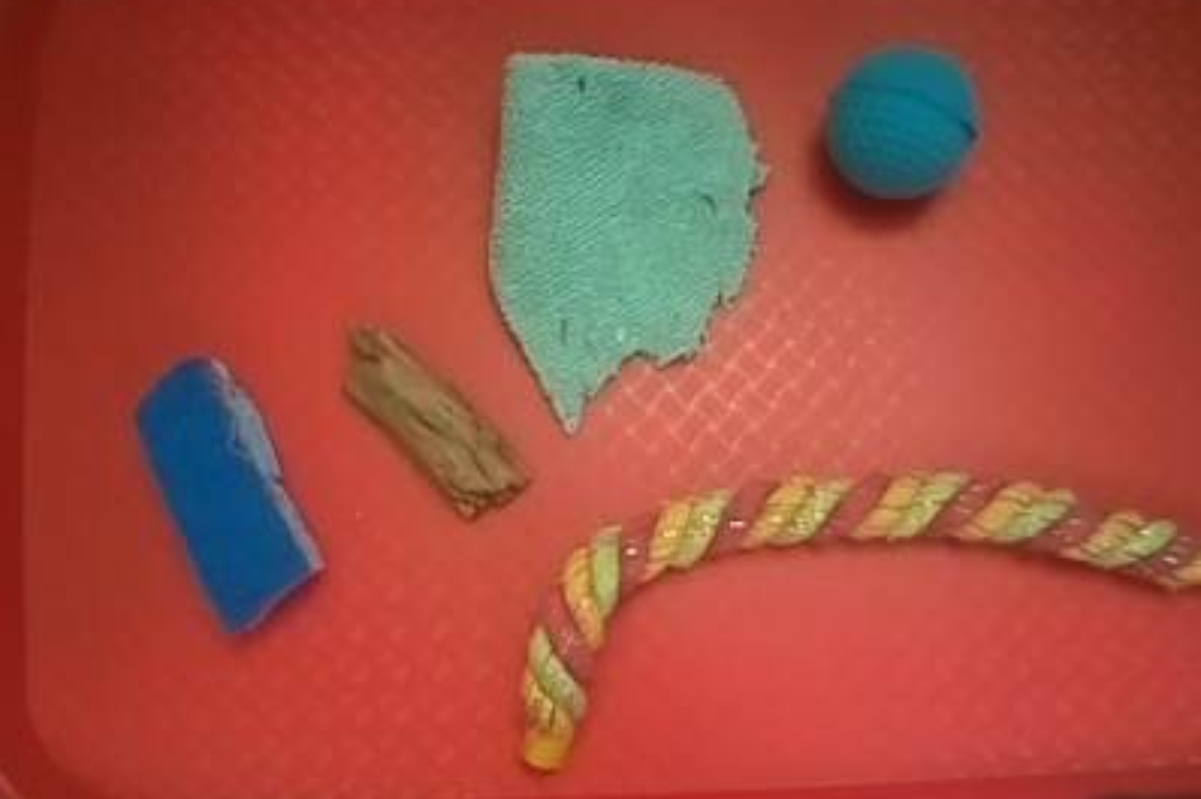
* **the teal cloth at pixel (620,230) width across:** 0.073 metres
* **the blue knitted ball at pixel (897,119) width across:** 0.039 metres
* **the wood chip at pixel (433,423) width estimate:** 0.023 metres
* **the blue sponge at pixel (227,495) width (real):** 0.030 metres
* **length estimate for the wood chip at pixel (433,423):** 0.061 metres
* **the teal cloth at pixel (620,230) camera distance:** 0.272 metres
